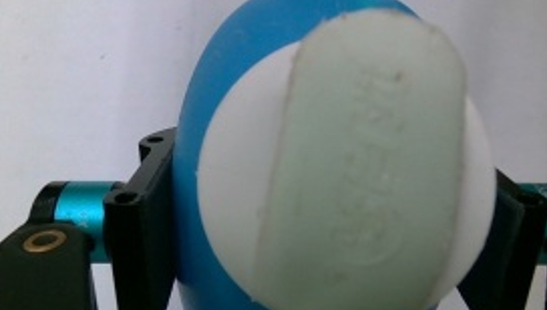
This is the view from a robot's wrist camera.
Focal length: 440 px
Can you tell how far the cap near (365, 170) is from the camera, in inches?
~2.3 inches
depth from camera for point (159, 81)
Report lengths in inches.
~14.7 inches
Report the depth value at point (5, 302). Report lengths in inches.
~2.3 inches
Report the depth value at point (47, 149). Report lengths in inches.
~15.0 inches
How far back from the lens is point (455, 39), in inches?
~14.0 inches
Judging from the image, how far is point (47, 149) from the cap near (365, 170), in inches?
~15.1 inches
